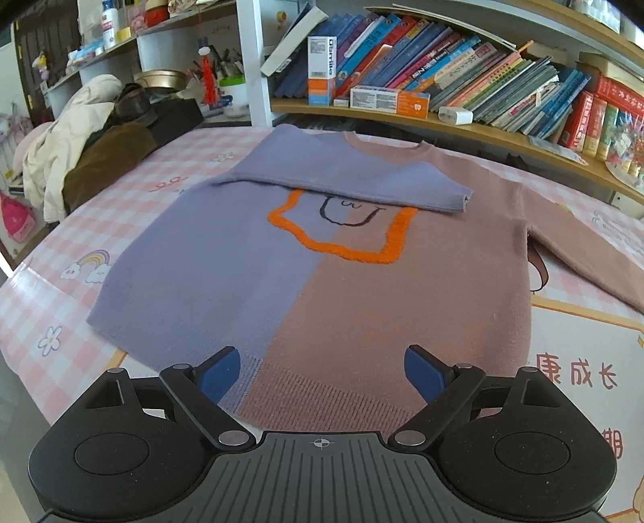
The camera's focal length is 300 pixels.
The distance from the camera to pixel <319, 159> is 0.388 meters.
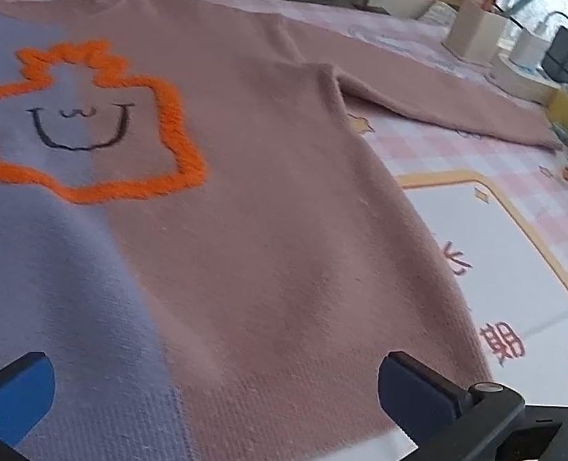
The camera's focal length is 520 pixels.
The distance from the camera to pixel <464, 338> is 0.255 meters.
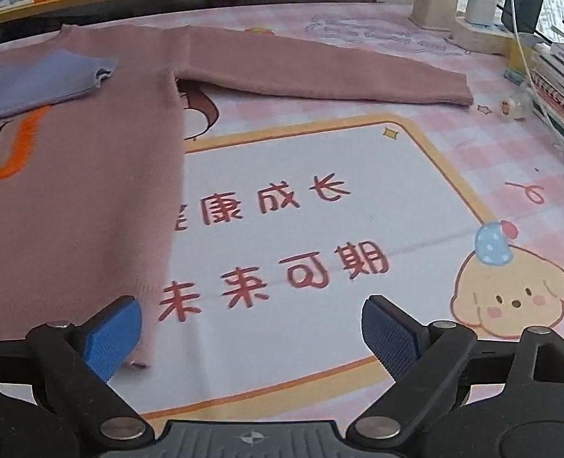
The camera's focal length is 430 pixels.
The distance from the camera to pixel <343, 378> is 0.204 meters.
